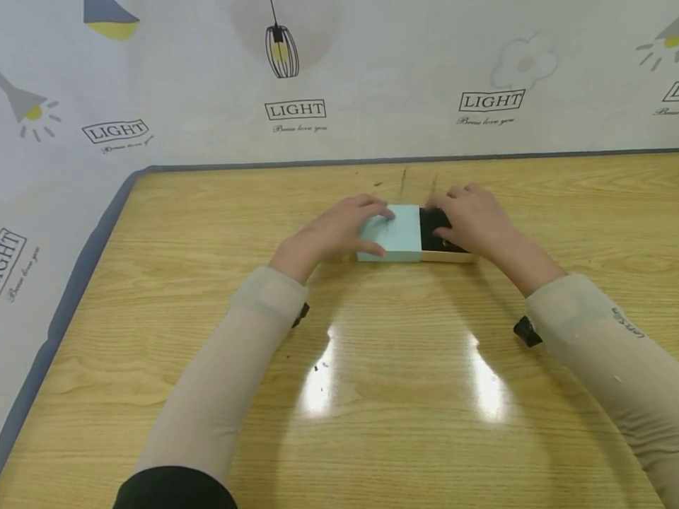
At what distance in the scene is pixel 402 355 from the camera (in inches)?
17.58

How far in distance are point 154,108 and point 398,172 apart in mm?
405

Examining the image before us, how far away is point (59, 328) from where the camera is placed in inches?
19.66

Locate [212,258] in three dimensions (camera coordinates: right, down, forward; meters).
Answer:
(-0.198, 0.006, 0.554)

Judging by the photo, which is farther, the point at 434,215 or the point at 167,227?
the point at 167,227

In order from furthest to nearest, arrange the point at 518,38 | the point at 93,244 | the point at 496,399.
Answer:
1. the point at 93,244
2. the point at 518,38
3. the point at 496,399

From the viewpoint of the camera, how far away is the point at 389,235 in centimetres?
50.6

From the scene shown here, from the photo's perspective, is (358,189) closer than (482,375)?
No

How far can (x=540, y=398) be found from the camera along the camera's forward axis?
1.340ft

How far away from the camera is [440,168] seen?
612 mm

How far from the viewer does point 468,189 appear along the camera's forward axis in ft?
1.56

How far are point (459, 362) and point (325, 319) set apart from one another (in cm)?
18.0

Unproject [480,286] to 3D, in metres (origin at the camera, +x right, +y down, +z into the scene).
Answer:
(0.196, 0.050, 0.490)

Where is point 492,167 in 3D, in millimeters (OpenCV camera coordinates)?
(262, -165, 603)

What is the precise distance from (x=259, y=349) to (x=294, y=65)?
418 mm

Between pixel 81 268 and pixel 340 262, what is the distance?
40.2cm

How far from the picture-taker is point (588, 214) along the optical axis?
531 millimetres

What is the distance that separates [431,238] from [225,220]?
33.6 centimetres

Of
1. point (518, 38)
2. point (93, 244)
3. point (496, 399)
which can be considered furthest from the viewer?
point (93, 244)

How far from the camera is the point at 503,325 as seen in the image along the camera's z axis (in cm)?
45.6

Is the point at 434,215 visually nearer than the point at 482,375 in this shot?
No

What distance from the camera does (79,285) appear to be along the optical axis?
0.54 m

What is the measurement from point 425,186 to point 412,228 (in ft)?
0.42
